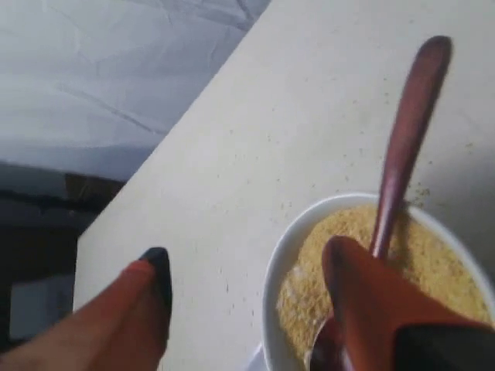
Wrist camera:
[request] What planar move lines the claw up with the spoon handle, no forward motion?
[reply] Slide 6 cm right and 3 cm up.
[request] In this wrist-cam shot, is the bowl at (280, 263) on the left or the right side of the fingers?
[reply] Confirmed: right.
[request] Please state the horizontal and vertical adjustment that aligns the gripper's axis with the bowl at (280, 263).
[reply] Go 2 cm right and 5 cm down.
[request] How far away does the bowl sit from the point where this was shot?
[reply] The camera is 21 cm from the bowl.
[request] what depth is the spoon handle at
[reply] Somewhere near 15 cm.
